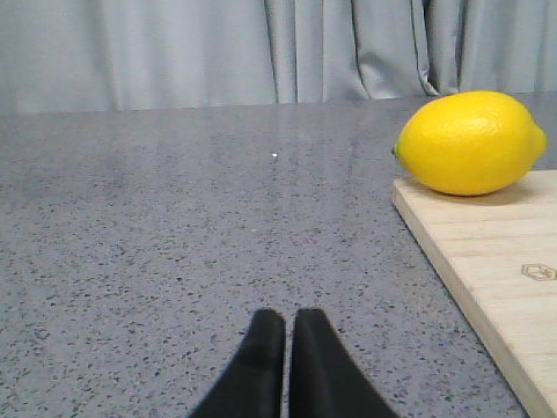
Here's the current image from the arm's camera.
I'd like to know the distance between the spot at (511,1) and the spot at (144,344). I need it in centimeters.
63.2
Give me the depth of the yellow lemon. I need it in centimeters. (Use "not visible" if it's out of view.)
33.5
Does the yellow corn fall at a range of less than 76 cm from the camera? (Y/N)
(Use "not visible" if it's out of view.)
not visible
